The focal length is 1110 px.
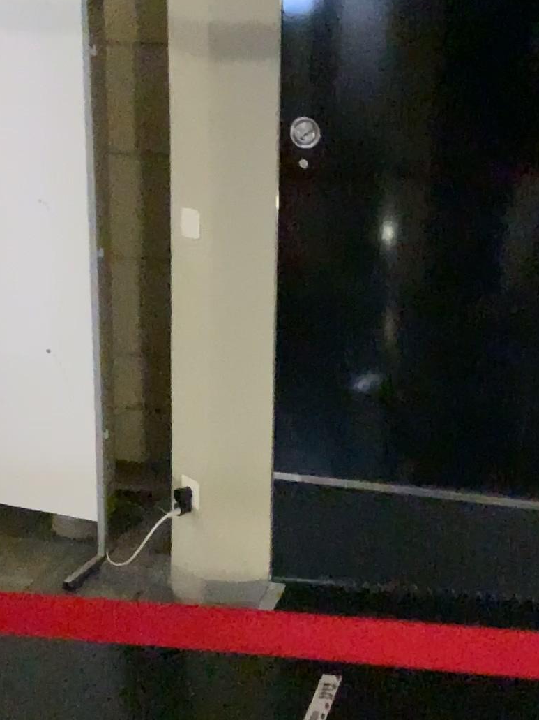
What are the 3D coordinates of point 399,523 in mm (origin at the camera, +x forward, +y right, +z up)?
(3087, 361, -455)

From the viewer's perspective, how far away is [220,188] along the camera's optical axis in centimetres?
303

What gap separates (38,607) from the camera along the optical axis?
3.93 ft

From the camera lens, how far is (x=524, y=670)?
1.09 meters

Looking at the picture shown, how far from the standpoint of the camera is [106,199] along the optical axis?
3636 millimetres

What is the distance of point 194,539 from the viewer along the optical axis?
135 inches

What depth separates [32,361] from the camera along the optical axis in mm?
3659

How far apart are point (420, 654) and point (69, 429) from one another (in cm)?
271

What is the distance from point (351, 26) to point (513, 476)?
1.26 metres

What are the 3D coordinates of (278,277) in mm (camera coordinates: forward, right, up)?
(3036, 25, 226)

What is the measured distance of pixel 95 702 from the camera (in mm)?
2703

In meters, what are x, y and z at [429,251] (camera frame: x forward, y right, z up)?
(2.89, 0.42, 0.29)

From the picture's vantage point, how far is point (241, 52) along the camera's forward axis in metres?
2.90

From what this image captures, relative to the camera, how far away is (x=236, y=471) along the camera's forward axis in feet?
10.7
